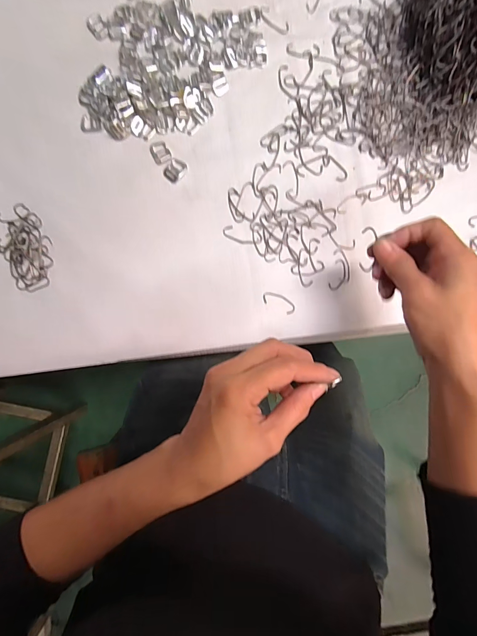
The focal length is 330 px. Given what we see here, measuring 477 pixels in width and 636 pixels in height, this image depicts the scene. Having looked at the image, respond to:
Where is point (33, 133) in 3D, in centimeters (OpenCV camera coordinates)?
(-22.5, -20.3, 36.2)

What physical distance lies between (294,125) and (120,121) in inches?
7.28

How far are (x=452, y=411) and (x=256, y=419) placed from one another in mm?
142

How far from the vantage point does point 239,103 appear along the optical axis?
0.359m

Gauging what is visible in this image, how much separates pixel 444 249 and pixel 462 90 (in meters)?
0.233

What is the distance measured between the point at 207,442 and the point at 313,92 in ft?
1.226

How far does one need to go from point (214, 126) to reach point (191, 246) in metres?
0.133

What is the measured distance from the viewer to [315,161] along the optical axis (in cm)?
36.0

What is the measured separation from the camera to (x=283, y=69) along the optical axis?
0.361 metres

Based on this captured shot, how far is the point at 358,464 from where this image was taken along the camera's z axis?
0.435 meters

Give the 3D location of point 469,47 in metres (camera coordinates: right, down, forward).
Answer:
(0.222, -0.260, 0.317)

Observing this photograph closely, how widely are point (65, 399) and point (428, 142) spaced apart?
3.863ft

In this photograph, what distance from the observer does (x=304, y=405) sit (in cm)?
23.4

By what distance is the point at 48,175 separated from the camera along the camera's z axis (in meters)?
0.355

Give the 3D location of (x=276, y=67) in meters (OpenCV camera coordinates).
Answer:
(0.042, -0.274, 0.361)

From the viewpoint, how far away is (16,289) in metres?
0.347

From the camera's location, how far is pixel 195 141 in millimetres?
358

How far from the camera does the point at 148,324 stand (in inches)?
14.04
